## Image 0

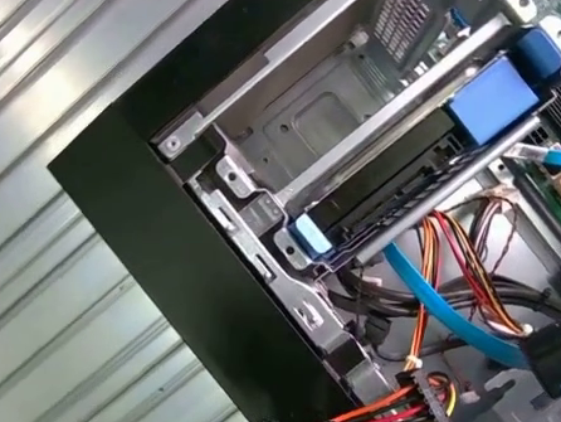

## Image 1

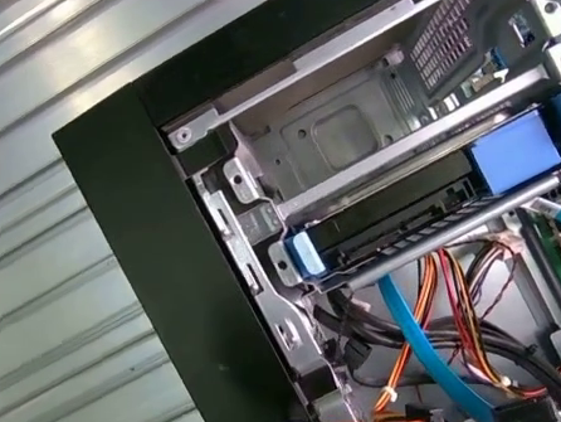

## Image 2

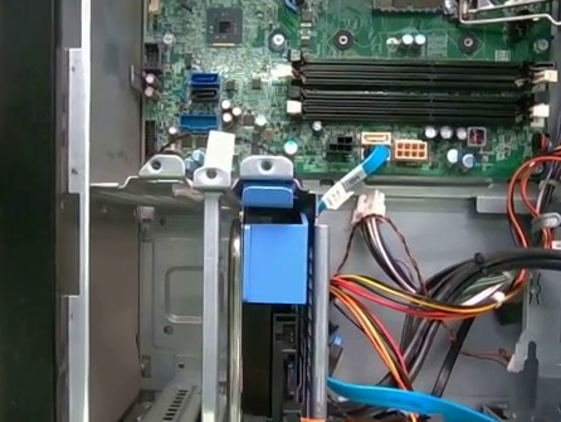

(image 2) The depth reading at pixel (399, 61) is 0.305 m.
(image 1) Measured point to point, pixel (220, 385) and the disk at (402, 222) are 0.090 m apart.
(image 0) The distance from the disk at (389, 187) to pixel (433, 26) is 0.103 m.
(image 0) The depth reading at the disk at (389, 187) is 0.195 m.
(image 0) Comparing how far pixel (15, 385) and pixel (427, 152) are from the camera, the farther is pixel (15, 385).
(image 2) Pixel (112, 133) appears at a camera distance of 0.261 m.
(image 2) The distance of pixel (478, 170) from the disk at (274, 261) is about 0.197 m.
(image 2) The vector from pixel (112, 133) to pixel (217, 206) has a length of 0.120 m.
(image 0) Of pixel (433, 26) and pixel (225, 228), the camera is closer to pixel (225, 228).
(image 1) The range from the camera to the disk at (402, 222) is 0.189 m.
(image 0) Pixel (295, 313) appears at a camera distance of 0.181 m.
